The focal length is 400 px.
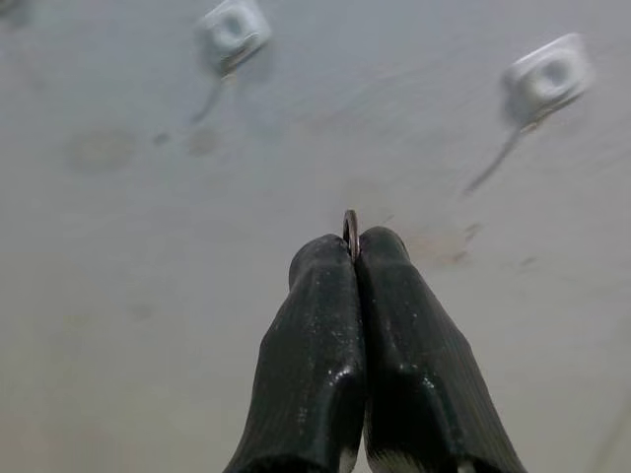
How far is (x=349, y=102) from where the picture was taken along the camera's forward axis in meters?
0.345

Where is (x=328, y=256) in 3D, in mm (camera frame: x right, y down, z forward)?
(3, 5, 79)

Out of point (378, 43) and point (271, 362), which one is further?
point (378, 43)

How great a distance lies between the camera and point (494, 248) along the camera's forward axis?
34.7 cm

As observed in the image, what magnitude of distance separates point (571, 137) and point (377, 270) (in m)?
0.315

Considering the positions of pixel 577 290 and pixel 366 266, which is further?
pixel 577 290

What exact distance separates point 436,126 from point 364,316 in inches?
11.64

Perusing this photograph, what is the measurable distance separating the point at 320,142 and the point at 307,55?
0.076 m

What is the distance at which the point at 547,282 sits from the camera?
0.345 meters

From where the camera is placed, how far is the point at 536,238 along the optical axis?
33.8 centimetres

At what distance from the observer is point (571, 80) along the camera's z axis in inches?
11.80

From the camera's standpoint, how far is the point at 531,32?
297 mm

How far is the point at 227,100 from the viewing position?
1.151ft

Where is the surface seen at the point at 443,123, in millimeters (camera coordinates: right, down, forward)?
(107, -90, 328)

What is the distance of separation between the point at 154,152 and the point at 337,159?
0.590 ft

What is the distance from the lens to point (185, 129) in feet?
1.216

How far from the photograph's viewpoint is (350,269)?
0.076 m

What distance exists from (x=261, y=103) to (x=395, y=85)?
117 mm

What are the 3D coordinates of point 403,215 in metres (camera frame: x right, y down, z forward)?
(0.080, -0.015, 0.355)

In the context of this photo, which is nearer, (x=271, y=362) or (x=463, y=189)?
(x=271, y=362)
